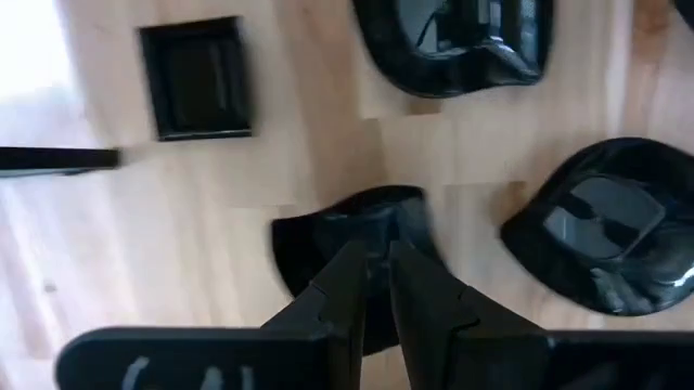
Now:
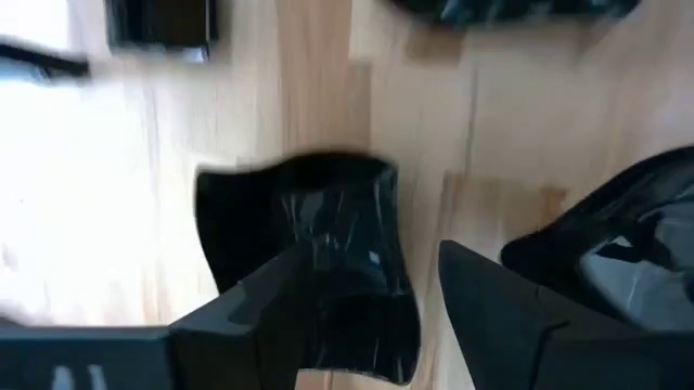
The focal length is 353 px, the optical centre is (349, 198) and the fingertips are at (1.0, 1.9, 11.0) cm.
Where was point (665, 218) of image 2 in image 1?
[584, 189]
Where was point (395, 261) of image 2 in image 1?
[432, 252]
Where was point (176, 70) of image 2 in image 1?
[211, 145]
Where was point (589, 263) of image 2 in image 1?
[549, 225]
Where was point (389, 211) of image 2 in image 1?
[423, 220]
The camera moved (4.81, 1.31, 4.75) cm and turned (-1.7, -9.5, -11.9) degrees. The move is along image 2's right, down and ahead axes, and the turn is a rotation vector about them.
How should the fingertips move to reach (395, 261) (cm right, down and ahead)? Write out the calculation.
In image 1: (432, 252)
Lens distortion: small
Without the rotation = (432, 252) rotated by (1.7, 9.5, 11.9) degrees = (483, 267)
Parallax in x = 483 − 395 = 88 px
Pixels from centre = 483 − 349 = 134 px
Depth = (focal length × move right − pixels from centre × move ahead) / parallax = (353 × 4.81 − 134 × 4.75) / 88 = (1697.93 − 636.5) / 88 = 1061.43 / 88 = 12.1 cm
Right of the camera = (x − centre x) × depth / focal length = (395 − 349) × 12.1 / 353 = 1.6 cm
Down from the camera = (y − centre y) × depth / focal length = (261 − 198) × 12.1 / 353 = 2.2 cm
From the fingertips = (right, down, depth) − fingertips = (1.6, 2.2, 12.1) − (1.0, 1.9, 11.0) = (0.6, 0.3, 1.1) cm
Is that point where the fingertips would close? maybe
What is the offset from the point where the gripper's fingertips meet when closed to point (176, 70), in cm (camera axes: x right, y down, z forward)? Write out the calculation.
In image 1: (211, 145)
Lens distortion: small
Without the rotation = (211, 145) rotated by (1.7, 9.5, 11.9) degrees = (288, 117)
Parallax in x = 288 − 176 = 112 px
Pixels from centre = 288 − 349 = -61 px
Depth = (focal length × move right − pixels from centre × move ahead) / parallax = (353 × 4.81 − (-61) × 4.75) / 112 = (1697.93 − (-289.75)) / 112 = 1987.68 / 112 = 17.7 cm
Right of the camera = (x − centre x) × depth / focal length = (176 − 349) × 17.7 / 353 = -8.7 cm
Down from the camera = (y − centre y) × depth / focal length = (70 − 198) × 17.7 / 353 = -6.4 cm
From the fingertips = (right, down, depth) − fingertips = (-8.7, -6.4, 17.7) − (1.0, 1.9, 11.0) = (-9.7, -8.3, 6.7) cm
Is that point where the fingertips would close? no
